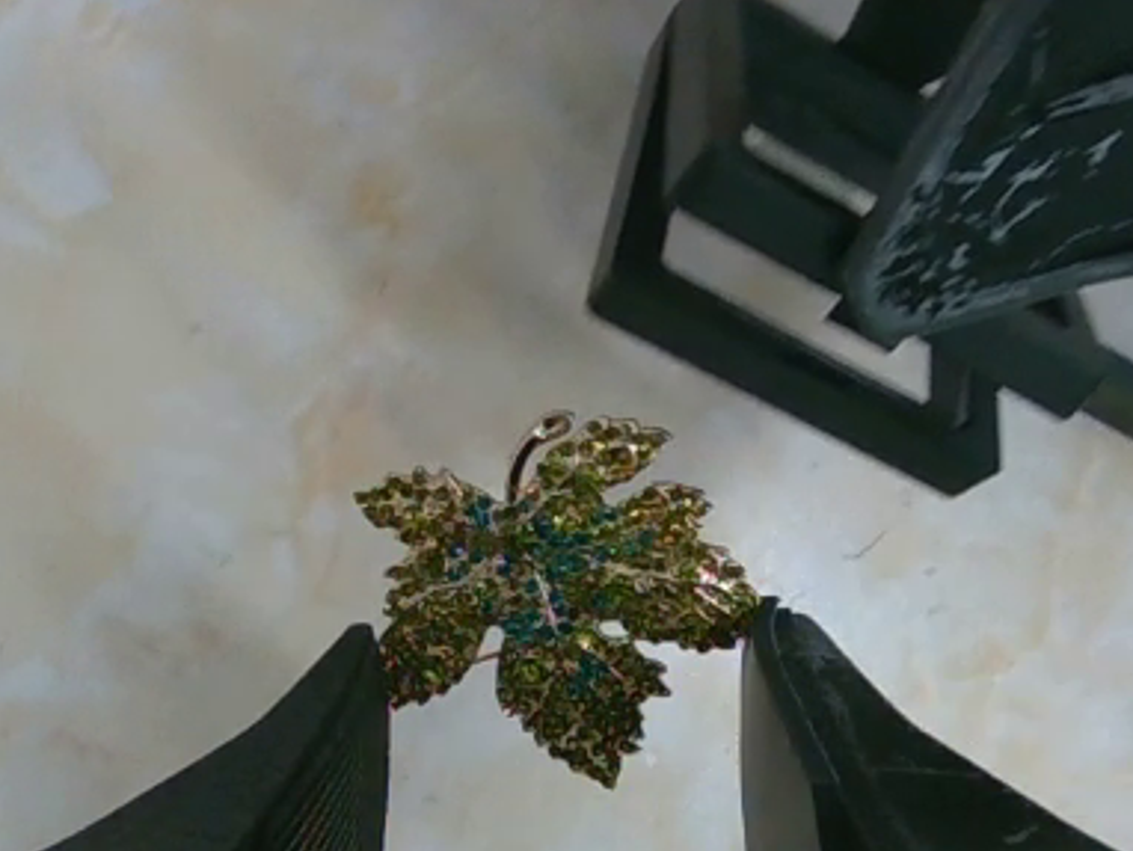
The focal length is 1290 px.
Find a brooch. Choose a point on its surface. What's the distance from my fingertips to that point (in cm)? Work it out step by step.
Where the fingertips would meet: at (584, 650), depth ≈ 14.9 cm
Brooch: at (565, 594), depth ≈ 14.4 cm
Ahead = object depth − fingertip depth = 14.4 − 14.9 = -0.5 cm
Right of the fingertips ≈ -0.2 cm
Down from the fingertips ≈ -0.7 cm
Distance = √(ahead² + right² + down²) = √((-0.5)² + (-0.2)² + (-0.7)²) = 0.9 cm
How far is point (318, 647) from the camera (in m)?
0.23
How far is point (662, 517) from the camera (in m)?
0.14
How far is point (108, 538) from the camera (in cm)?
22.0
